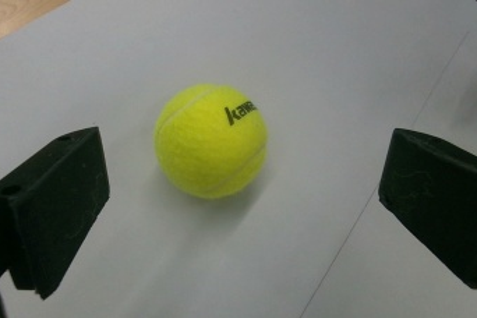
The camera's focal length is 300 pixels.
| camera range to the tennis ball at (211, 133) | 15.0 cm. |
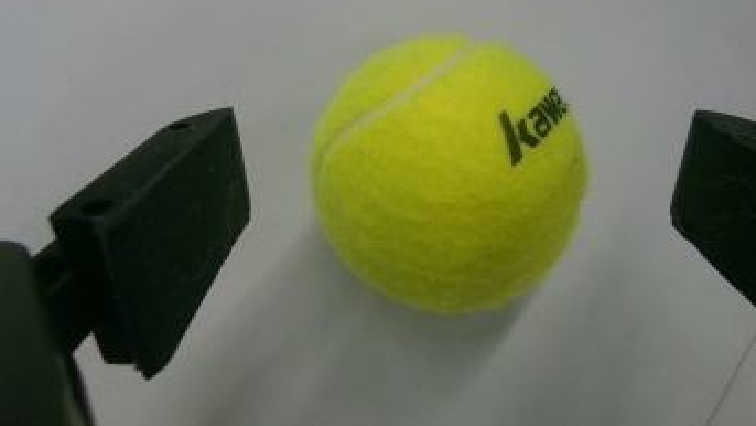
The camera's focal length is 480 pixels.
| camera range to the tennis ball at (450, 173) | 8.8 cm. |
